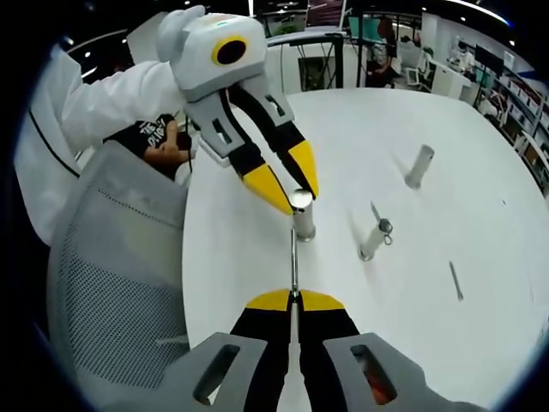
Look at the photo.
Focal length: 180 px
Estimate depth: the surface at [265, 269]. 18.6 centimeters.
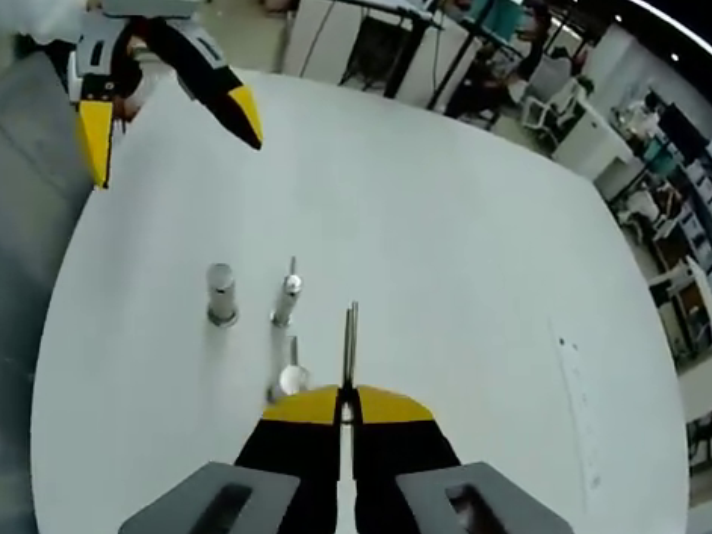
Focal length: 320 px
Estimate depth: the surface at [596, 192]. 79.2 centimeters.
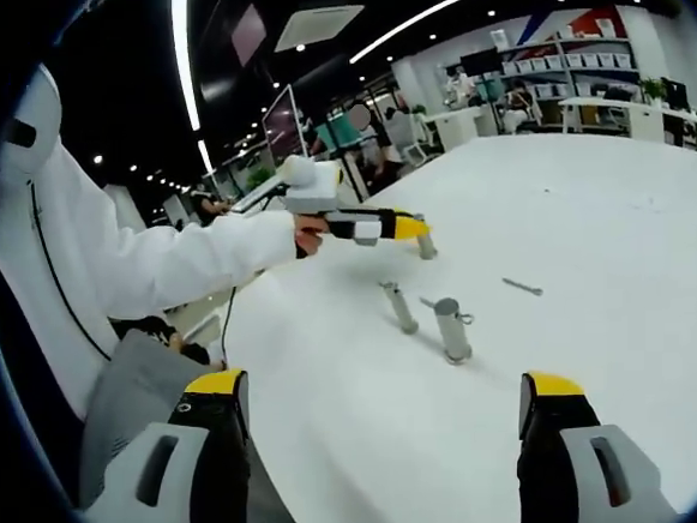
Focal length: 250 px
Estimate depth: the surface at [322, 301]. 38.7 centimeters.
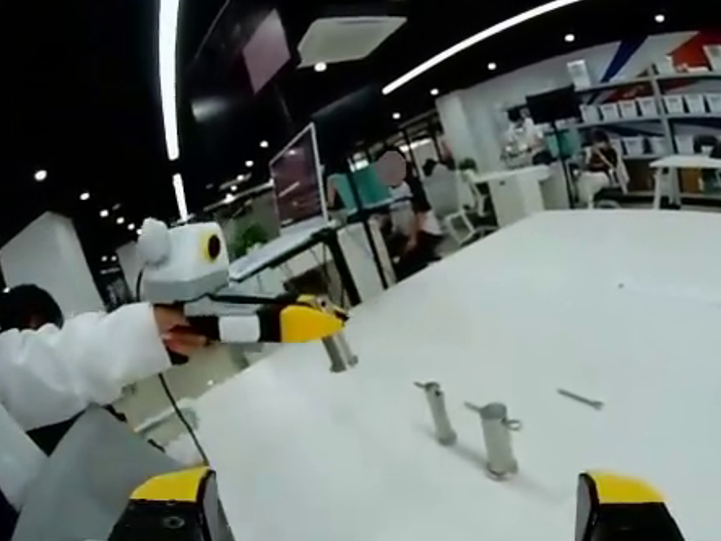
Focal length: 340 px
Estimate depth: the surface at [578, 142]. 406.8 centimeters.
